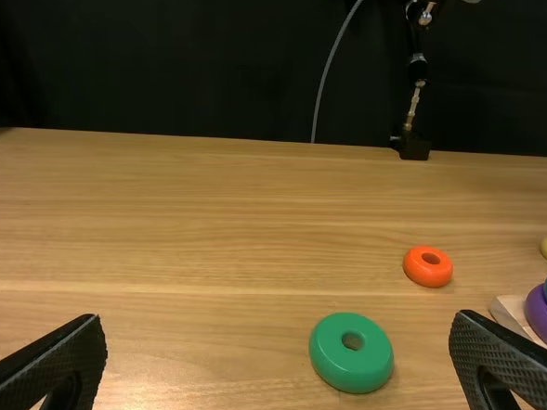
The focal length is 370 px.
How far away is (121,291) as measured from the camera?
296mm

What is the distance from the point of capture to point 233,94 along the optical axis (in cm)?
67.2

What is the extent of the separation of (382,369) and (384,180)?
33.0 cm

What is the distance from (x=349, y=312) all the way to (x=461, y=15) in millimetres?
589

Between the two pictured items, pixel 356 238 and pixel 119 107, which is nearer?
pixel 356 238

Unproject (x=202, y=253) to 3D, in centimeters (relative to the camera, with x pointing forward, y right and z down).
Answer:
(34.7, -6.7, 4.7)

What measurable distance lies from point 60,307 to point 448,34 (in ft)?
2.313

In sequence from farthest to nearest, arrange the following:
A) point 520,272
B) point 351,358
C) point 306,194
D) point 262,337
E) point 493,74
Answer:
point 493,74, point 306,194, point 520,272, point 262,337, point 351,358

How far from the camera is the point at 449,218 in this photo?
1.439ft

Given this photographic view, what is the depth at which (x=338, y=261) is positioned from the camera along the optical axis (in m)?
0.353

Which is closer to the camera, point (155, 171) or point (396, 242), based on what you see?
point (396, 242)

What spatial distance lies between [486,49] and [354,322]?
24.68 inches

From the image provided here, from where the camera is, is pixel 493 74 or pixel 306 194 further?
pixel 493 74

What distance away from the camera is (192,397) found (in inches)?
8.87

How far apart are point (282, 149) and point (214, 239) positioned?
0.261 m

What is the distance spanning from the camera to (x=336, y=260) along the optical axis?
0.354 m

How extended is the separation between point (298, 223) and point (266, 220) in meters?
0.035

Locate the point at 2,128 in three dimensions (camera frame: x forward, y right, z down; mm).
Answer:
(568, -431, -122)

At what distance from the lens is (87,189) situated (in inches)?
16.93

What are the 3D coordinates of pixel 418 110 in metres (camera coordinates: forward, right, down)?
(0.706, 0.282, -0.184)

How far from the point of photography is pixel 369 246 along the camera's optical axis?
37.8 centimetres

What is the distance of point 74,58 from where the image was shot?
0.624 meters

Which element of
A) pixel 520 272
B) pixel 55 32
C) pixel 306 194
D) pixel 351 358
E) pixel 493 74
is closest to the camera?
pixel 351 358
